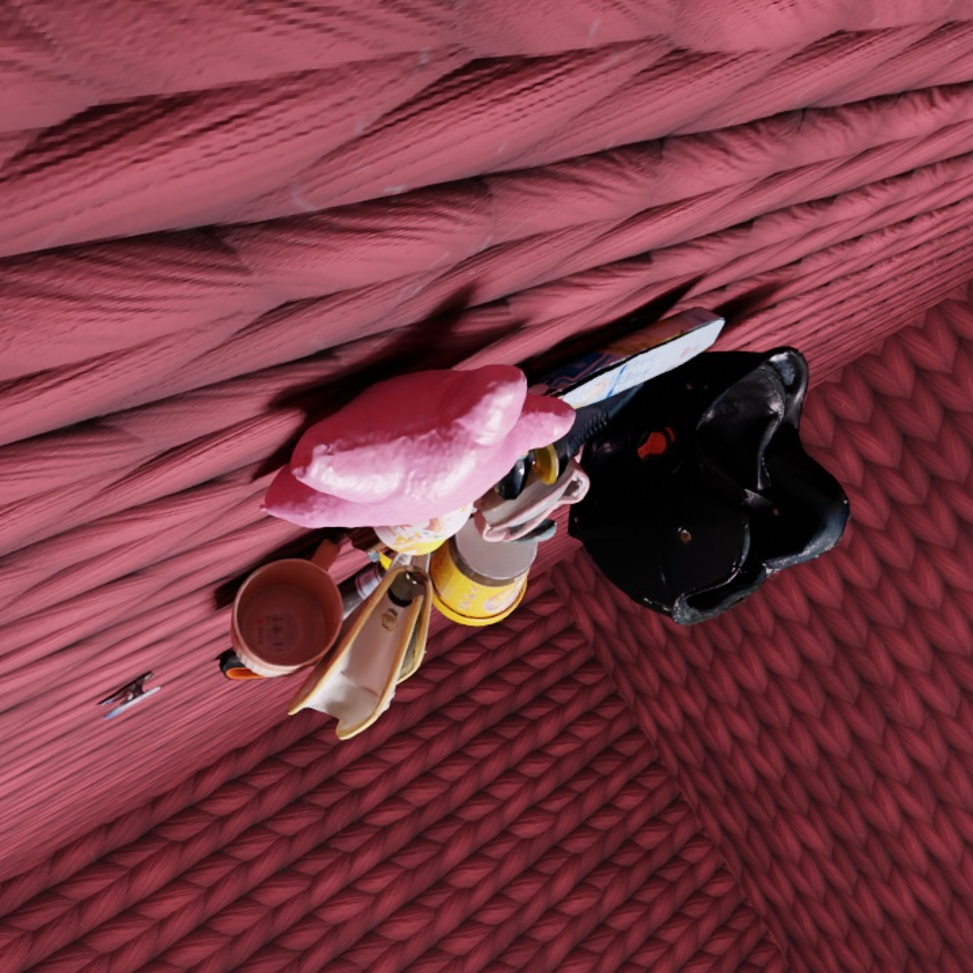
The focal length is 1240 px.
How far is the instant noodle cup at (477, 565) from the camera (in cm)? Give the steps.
Edges: (473, 517), (438, 610)
Actual size ~ 11.0 cm
Size in the image = sqrt((473 - 438)**2 + (610 - 517)**2) = 99 px
Distance from the camera = focal length * actual size / size in the image = 1240 * 11.0 / 99 = 137.8 cm
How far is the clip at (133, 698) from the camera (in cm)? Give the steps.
Edges: (105, 719), (161, 686)
Actual size ~ 5.8 cm
Size in the image = sqrt((161 - 105)**2 + (719 - 686)**2) = 65 px
Distance from the camera = focal length * actual size / size in the image = 1240 * 5.8 / 65 = 110.6 cm
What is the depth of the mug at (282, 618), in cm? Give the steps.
Edges: (337, 541), (229, 678)
Actual size ~ 13.9 cm
Size in the image = sqrt((337 - 229)**2 + (678 - 541)**2) = 174 px
Distance from the camera = focal length * actual size / size in the image = 1240 * 13.9 / 174 = 99.1 cm
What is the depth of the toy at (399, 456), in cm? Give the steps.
Edges: (263, 508), (570, 407)
Actual size ~ 17.2 cm
Size in the image = sqrt((570 - 263)**2 + (508 - 407)**2) = 323 px
Distance from the camera = focal length * actual size / size in the image = 1240 * 17.2 / 323 = 66.0 cm
